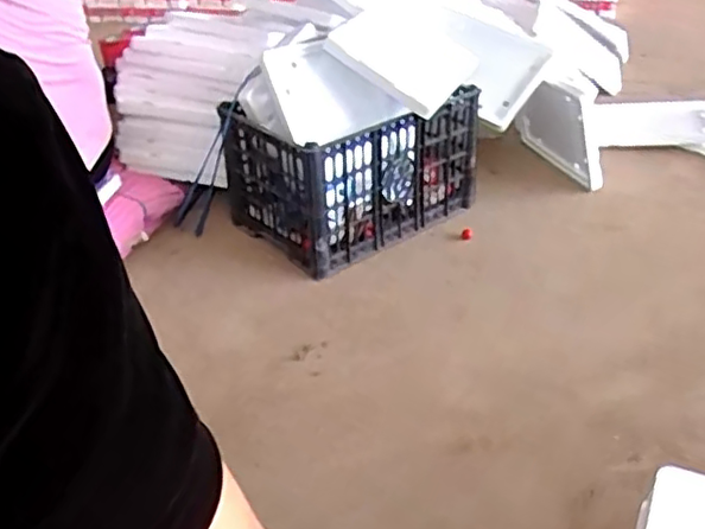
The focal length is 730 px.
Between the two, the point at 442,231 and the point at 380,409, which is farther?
the point at 442,231

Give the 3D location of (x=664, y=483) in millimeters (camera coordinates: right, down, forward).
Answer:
(305, 215, 711)

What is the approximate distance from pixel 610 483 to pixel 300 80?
937 millimetres

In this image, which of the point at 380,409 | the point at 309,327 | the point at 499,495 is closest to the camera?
the point at 499,495

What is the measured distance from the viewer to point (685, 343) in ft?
4.348

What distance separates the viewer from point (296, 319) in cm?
137.7

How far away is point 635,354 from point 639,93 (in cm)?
120.5

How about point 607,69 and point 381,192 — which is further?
point 607,69

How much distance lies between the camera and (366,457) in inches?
43.02

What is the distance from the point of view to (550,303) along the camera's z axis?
144.0 centimetres

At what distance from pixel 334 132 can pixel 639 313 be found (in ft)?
2.344

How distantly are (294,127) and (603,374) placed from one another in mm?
735

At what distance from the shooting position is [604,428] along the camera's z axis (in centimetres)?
109.9

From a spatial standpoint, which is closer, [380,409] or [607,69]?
[380,409]

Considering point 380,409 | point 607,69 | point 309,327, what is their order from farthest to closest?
point 607,69
point 309,327
point 380,409

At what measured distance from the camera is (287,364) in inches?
49.73

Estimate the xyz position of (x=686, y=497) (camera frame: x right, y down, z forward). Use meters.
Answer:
(0.322, 0.225, 0.699)

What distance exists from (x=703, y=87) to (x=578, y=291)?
4.663 ft

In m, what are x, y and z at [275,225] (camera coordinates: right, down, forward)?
(-0.167, -0.084, 1.579)

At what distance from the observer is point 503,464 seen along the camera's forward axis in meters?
1.072

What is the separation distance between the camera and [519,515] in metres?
0.996

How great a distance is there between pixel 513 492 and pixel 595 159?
3.570 ft

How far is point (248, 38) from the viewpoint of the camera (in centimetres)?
158.6
